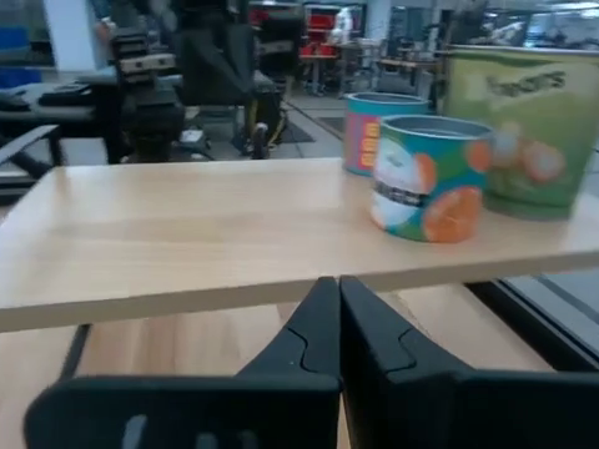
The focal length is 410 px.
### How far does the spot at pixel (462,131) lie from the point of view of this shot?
24.9 centimetres.

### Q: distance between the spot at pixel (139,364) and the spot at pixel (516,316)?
37.2 centimetres.

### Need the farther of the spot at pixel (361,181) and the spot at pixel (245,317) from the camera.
The spot at pixel (245,317).

